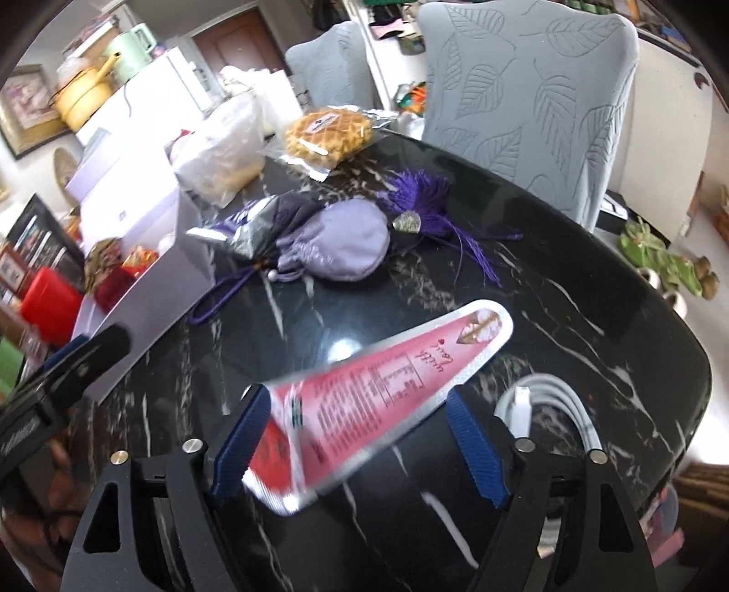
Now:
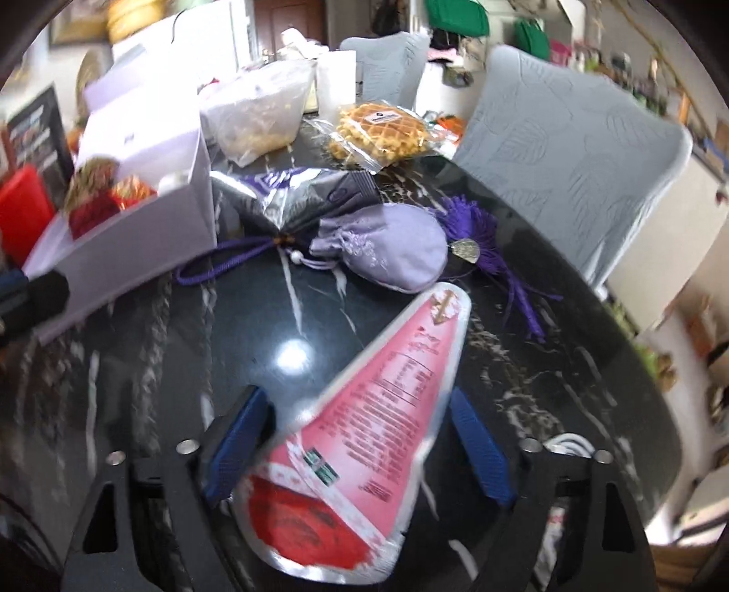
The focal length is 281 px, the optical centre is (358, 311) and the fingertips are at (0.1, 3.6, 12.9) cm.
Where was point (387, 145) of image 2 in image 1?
[331, 148]
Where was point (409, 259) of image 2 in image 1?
[349, 249]
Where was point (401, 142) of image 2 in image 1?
[342, 140]
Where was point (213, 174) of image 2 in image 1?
[189, 231]
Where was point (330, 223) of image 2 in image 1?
[284, 241]
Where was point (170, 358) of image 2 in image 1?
[196, 381]
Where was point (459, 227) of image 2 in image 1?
[408, 200]
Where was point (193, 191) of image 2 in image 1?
[180, 249]
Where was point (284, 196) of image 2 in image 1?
[247, 230]
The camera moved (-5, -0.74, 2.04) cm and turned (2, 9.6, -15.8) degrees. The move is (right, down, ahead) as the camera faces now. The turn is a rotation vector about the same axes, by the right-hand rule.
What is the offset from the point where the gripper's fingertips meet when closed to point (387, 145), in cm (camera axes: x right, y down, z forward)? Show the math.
Match in image 1: (331, 148)
Lens distortion: large, but it has little effect on this depth
Without the rotation = (331, 148) rotated by (-2, -9.6, 15.8) degrees = (329, 151)
Disparity in x = 329 - 387 = -58 px
Pixels from centre = 329 - 358 = -29 px
Depth = (focal length · move right - pixels from centre · move ahead) / disparity = (281 · (-5) - (-29) · 2.04) / (-58) = (-1405 - (-59.16)) / (-58) = -1345.84 / (-58) = 23.2 cm
Right of the camera ≈ 2.8 cm
Down from the camera ≈ -15.8 cm
Offset = (right, down, depth) - fingertips = (2.8, -15.8, 23.2) - (0.1, 3.6, 12.9) = (2.7, -19.4, 10.3) cm
Would closing now pinch that exact spot? no
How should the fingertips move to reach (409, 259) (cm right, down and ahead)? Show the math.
Match in image 1: (349, 249)
Lens distortion: small
Without the rotation = (349, 249) rotated by (-2, -9.6, 15.8) degrees = (318, 252)
Disparity in x = 318 - 409 = -91 px
Pixels from centre = 318 - 358 = -40 px
Depth = (focal length · move right - pixels from centre · move ahead) / disparity = (281 · (-5) - (-40) · 2.04) / (-91) = (-1405 - (-81.6)) / (-91) = -1323.4 / (-91) = 14.5 cm
Right of the camera = (x - centre x) · depth / focal length = (409 - 358) · 14.5 / 281 = 2.6 cm
Down from the camera = (y - centre y) · depth / focal length = (259 - 311) · 14.5 / 281 = -2.7 cm
Offset = (right, down, depth) - fingertips = (2.6, -2.7, 14.5) - (0.1, 3.6, 12.9) = (2.5, -6.3, 1.6) cm
Would closing now pinch that exact spot? no
